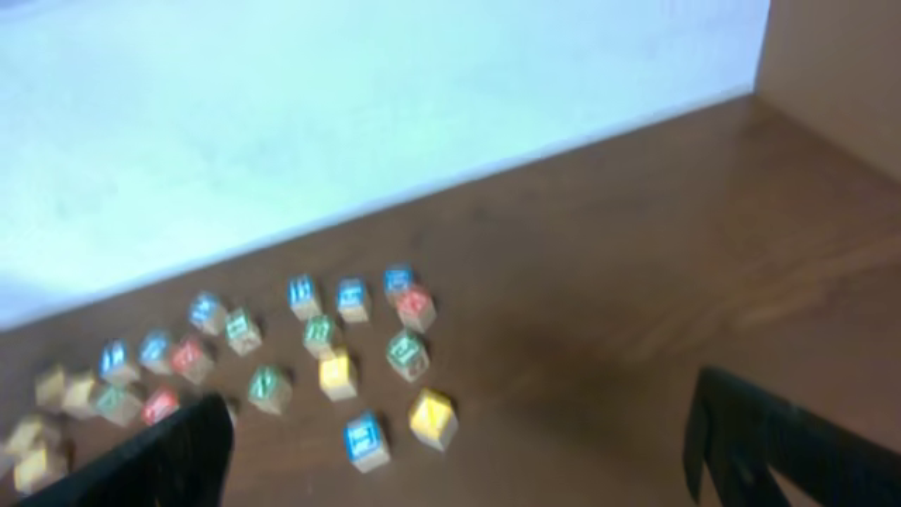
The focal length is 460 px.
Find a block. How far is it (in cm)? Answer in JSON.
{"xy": [432, 417], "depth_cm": 40.7}
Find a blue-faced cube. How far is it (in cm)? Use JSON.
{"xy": [363, 438], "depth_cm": 40.7}
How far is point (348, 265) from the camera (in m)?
0.613
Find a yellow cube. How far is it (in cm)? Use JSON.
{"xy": [335, 365], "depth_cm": 46.7}
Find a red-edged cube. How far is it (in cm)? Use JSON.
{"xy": [164, 395], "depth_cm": 48.7}
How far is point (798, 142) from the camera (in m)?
0.597
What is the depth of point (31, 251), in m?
0.612
